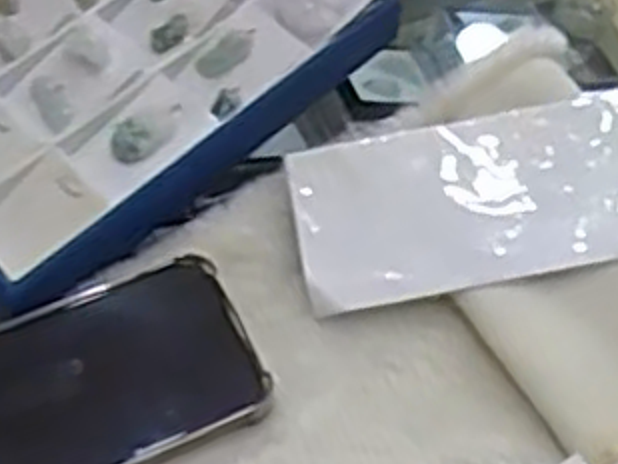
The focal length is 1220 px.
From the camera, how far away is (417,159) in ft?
1.811

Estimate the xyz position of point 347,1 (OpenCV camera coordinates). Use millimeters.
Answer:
(18, -112, 589)

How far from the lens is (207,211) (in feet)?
1.824

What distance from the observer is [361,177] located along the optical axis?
0.556 meters

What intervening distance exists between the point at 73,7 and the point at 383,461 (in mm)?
265

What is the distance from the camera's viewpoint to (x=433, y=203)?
0.545 metres

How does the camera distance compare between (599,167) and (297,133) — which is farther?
(297,133)

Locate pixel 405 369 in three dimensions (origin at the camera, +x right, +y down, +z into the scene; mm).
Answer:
(42, 59, 528)

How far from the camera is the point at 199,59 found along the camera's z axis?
58.6cm

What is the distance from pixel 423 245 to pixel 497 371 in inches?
2.52

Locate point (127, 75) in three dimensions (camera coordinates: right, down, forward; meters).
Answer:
(-0.086, -0.074, 0.579)

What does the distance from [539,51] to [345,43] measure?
0.314 ft

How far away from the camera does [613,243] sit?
1.736 feet

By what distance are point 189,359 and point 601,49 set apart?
41.8 cm

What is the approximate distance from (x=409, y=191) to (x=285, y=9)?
118mm

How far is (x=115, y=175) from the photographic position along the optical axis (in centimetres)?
55.4

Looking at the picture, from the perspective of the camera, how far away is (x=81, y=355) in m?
0.505

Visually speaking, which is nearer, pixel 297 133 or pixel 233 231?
pixel 233 231

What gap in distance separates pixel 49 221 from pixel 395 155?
156 mm

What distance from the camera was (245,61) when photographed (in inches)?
22.91
